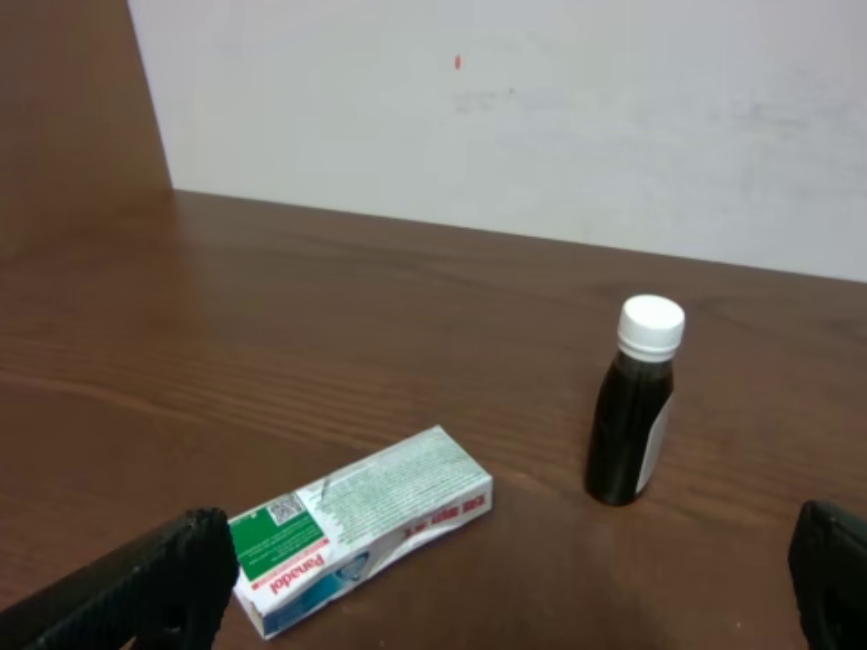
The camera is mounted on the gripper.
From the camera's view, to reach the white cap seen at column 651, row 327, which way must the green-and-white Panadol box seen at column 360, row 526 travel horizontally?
right
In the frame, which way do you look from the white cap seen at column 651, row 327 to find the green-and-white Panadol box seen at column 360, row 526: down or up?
down
